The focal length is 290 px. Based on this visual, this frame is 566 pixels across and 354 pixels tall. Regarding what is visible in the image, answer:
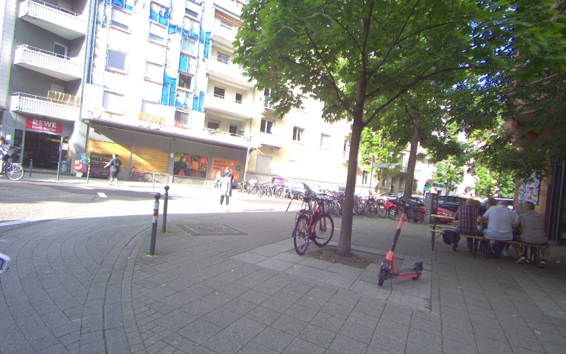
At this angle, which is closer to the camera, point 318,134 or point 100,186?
point 100,186

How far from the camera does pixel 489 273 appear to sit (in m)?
5.40

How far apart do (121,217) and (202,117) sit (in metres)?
17.9

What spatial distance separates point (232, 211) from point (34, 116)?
1624 centimetres

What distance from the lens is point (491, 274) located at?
530 cm

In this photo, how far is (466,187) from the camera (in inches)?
2203

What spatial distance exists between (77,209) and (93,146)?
45.6 ft

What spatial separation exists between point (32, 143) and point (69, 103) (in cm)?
691

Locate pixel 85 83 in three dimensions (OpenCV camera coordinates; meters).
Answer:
(-13.02, -6.42, 19.05)

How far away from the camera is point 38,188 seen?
11020 millimetres

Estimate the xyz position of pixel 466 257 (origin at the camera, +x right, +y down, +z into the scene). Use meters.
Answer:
(4.20, 1.60, 6.70)

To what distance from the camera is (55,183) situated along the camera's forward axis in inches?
550

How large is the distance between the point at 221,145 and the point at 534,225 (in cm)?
2029

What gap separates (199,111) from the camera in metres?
23.8

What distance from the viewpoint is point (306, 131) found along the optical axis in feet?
102

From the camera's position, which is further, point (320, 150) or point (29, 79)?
point (320, 150)

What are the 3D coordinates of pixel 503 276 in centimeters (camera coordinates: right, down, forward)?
(397, 160, 527)

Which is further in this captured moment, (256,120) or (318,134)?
(318,134)

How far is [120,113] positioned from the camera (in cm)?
2042

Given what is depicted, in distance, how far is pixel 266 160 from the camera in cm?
2815

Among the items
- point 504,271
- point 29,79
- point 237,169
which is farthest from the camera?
point 237,169

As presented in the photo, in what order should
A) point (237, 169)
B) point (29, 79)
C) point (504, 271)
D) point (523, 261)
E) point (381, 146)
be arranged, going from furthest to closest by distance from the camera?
point (381, 146) > point (237, 169) > point (29, 79) > point (523, 261) > point (504, 271)

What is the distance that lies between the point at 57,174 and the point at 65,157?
1.52m
